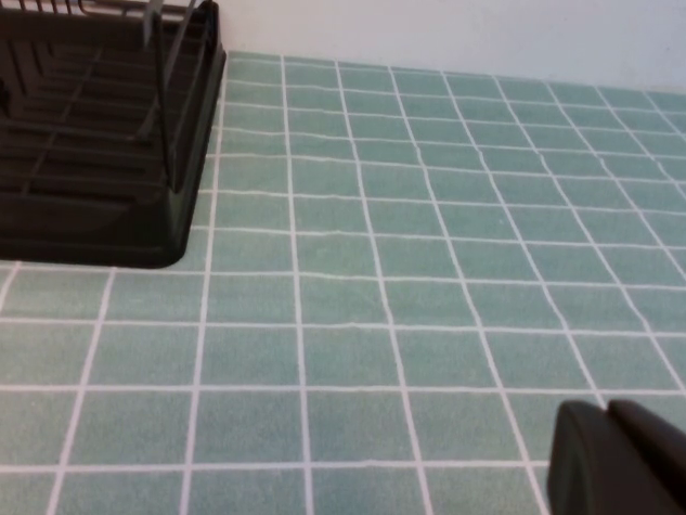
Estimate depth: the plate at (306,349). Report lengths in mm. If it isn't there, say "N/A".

N/A

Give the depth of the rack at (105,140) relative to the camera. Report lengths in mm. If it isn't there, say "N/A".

425

